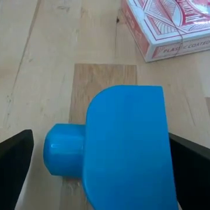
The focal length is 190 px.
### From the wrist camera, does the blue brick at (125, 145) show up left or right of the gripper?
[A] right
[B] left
A

